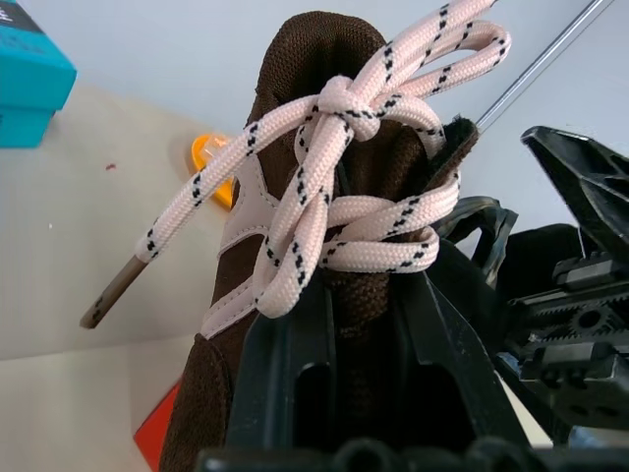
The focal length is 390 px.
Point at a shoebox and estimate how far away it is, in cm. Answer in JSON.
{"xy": [37, 76], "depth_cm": 31.2}
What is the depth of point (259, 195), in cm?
10.1
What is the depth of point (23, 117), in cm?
33.2
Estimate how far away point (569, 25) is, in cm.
88.5
